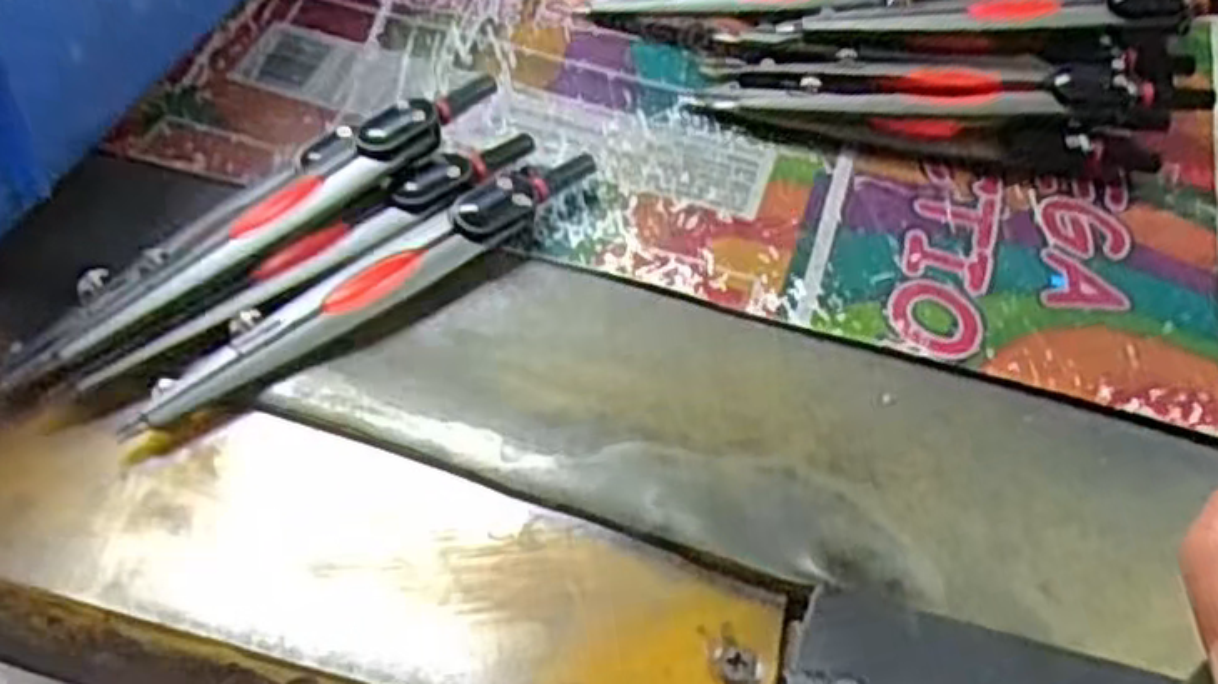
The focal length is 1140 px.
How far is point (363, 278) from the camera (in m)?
0.265
